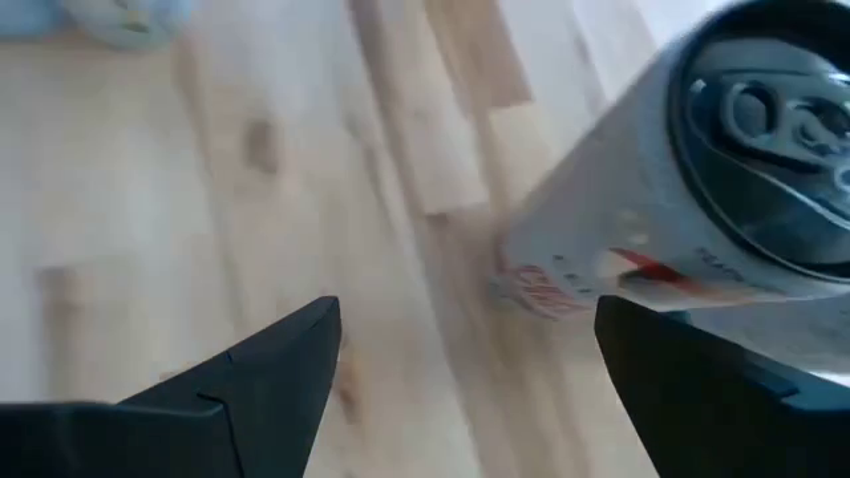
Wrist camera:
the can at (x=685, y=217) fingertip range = 2.1 inches.
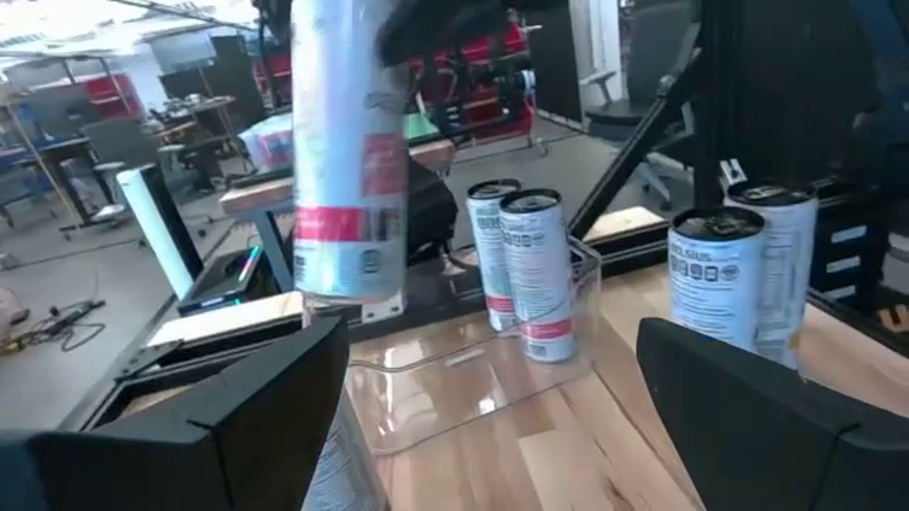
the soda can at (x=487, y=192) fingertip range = 13.0 inches.
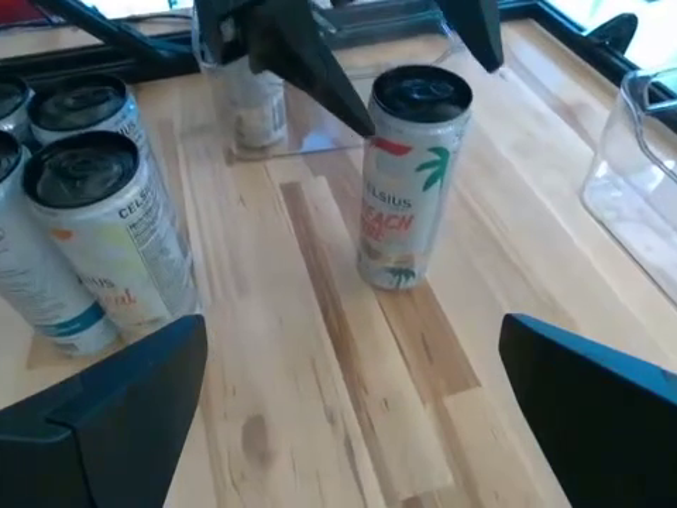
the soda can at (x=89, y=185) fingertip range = 6.4 inches.
